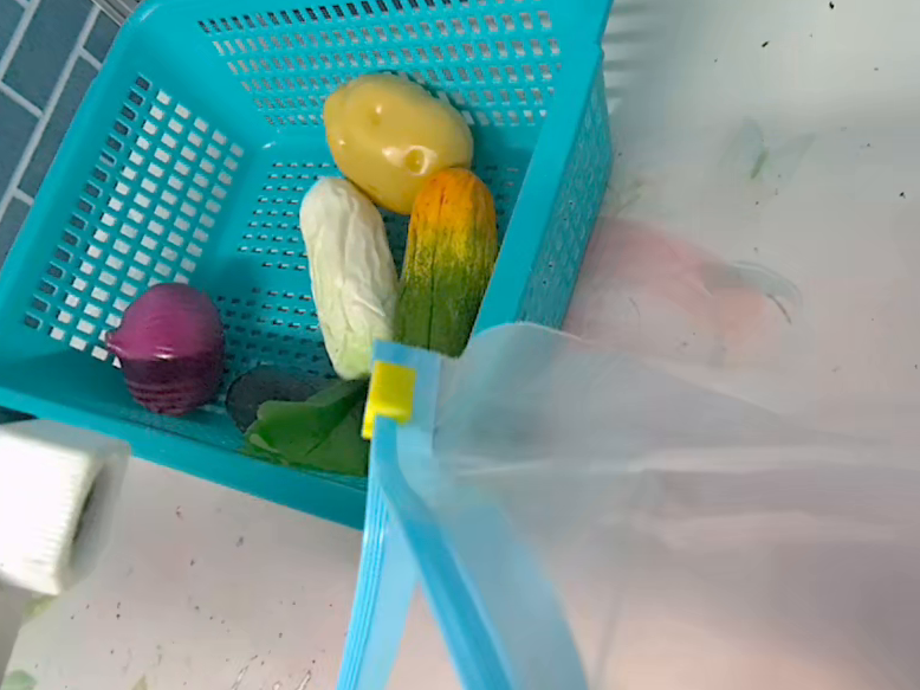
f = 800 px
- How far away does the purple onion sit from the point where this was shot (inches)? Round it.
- About 18in
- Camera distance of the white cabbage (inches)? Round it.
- About 17in
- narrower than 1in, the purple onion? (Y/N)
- N
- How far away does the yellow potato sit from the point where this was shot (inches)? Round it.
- About 17in
